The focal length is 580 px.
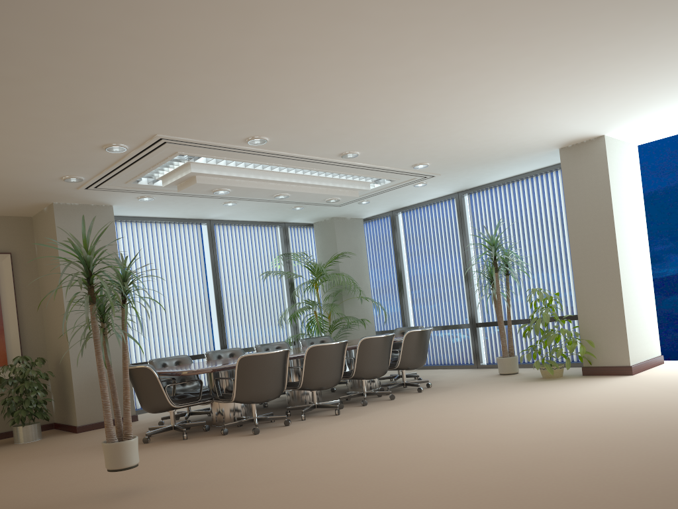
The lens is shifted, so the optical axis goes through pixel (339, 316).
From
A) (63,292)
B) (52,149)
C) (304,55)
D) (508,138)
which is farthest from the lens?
(63,292)

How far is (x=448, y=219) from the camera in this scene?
1038 centimetres

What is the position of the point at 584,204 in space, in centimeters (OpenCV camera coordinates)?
(320, -146, 760)

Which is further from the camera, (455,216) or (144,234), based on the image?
(455,216)

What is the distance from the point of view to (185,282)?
975 centimetres

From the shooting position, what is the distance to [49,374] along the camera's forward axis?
7.64 meters

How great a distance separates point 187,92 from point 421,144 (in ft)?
10.2

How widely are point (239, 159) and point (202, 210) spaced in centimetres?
273

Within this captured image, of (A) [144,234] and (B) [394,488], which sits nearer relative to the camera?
(B) [394,488]

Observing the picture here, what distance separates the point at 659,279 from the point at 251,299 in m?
26.9

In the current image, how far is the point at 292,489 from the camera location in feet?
13.0

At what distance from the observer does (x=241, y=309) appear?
34.2 ft

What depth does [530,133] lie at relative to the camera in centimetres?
692

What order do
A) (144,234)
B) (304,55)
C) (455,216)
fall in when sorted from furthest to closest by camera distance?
(455,216) → (144,234) → (304,55)

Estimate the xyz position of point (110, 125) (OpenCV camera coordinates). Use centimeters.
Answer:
(-203, -170, 519)

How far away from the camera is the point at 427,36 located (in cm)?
416

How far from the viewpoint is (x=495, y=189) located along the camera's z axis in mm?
9653

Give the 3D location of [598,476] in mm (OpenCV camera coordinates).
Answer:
(1559, 960, 3502)

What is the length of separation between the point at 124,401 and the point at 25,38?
8.13 feet

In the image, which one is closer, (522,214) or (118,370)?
(118,370)

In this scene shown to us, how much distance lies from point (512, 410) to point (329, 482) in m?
2.61

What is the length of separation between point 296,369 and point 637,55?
506 centimetres

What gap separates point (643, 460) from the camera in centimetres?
372
